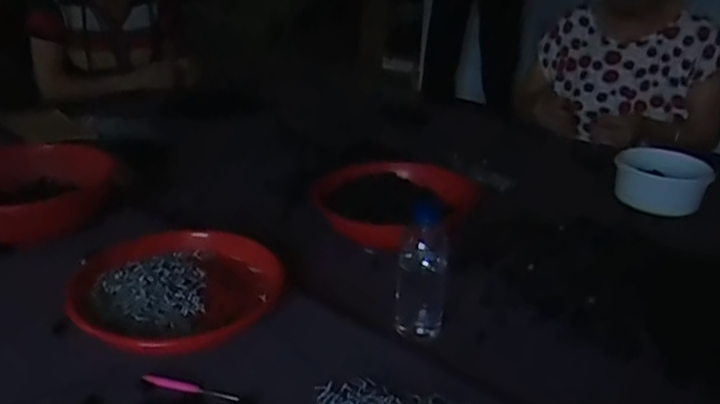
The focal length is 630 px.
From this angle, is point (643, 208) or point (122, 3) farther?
point (122, 3)

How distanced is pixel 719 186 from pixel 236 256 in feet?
2.71

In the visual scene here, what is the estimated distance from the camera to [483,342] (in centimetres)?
79.0

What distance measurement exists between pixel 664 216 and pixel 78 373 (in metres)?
0.94

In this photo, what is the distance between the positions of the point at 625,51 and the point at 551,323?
687 millimetres

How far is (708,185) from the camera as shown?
3.442 ft

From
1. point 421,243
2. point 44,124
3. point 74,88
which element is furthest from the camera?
point 74,88

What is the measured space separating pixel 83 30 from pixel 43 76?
160mm

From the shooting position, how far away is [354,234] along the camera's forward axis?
0.92m

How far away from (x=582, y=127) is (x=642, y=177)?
0.35 m

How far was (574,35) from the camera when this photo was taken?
1410 millimetres

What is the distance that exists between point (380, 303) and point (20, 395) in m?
0.42

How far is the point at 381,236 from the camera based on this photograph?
89.0cm

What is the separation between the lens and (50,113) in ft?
4.85

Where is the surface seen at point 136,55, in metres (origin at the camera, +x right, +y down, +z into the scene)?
(-0.632, -0.416, 1.794)

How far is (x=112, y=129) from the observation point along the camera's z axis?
55.72 inches

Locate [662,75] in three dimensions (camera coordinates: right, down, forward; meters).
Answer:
(0.580, -0.243, 1.213)

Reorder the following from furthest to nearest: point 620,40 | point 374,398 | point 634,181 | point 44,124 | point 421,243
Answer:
point 44,124 > point 620,40 > point 634,181 > point 421,243 > point 374,398

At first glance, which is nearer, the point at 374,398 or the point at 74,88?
the point at 374,398

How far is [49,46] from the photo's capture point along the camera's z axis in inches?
63.99

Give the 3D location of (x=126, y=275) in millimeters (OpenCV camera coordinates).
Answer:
(-304, 96, 827)

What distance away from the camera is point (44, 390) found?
2.120 ft
